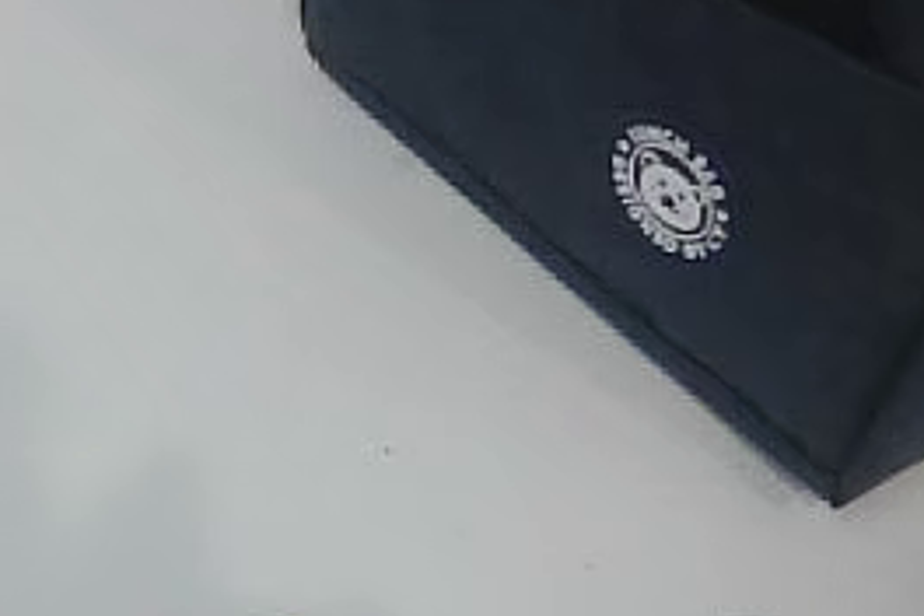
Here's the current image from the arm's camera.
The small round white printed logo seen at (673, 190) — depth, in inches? It's about 15.0 inches away.
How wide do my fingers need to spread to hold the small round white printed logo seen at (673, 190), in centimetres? I'd estimate 3.4 centimetres.
